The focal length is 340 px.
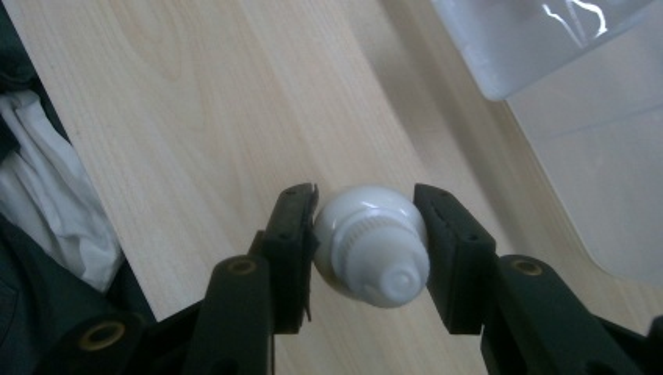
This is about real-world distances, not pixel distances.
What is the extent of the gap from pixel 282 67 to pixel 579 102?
161 millimetres

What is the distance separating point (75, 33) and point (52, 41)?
0.01 m

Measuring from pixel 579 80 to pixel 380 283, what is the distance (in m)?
0.18

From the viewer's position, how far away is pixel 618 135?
0.599 feet

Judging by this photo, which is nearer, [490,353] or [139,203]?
[490,353]

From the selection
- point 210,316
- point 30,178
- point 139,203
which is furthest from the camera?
point 30,178

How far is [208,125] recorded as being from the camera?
0.17m

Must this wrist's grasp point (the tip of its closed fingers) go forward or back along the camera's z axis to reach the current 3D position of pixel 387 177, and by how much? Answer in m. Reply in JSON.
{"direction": "forward", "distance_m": 0.065}

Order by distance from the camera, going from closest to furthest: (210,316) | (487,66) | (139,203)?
(210,316) → (487,66) → (139,203)

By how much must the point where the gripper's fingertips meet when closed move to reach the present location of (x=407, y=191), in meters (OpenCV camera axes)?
(0.031, -0.004, 0.065)

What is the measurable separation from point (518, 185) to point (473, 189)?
0.03 m

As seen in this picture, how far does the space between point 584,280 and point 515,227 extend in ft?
0.15

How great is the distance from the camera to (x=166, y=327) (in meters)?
0.06

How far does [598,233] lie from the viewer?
180 millimetres

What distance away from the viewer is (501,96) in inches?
4.88

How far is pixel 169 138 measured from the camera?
0.571 ft

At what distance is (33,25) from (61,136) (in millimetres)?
95

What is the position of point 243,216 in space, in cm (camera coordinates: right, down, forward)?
(-4.5, 1.5, 17.4)

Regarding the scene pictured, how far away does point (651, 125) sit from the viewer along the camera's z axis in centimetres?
18.3

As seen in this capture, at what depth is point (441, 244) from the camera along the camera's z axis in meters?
0.08

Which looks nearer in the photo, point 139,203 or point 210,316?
point 210,316

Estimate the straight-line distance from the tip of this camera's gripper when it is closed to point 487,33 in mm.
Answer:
80

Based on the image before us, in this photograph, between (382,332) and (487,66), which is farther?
(382,332)

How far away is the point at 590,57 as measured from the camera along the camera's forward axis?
0.603 ft

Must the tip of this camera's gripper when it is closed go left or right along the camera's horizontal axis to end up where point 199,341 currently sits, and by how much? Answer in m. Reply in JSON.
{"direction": "left", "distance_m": 0.029}

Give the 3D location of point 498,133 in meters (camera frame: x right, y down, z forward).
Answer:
(0.089, -0.029, 0.180)

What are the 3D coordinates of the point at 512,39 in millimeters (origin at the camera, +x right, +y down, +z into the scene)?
(64, -52, 119)
